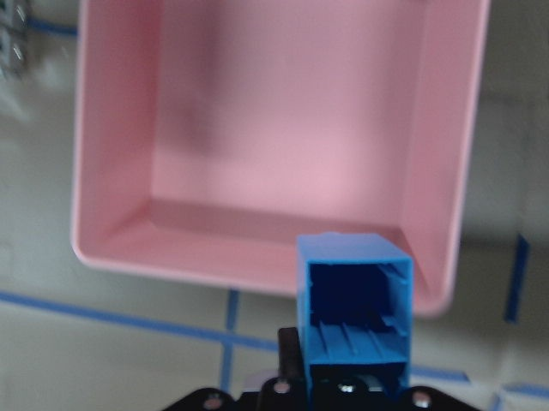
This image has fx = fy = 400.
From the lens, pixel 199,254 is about 30 centimetres away.
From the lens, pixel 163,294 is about 37 centimetres away.
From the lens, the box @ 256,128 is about 34 centimetres away.
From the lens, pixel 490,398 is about 35 centimetres away.
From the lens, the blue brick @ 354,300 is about 17 centimetres away.
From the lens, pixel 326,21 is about 33 centimetres away.
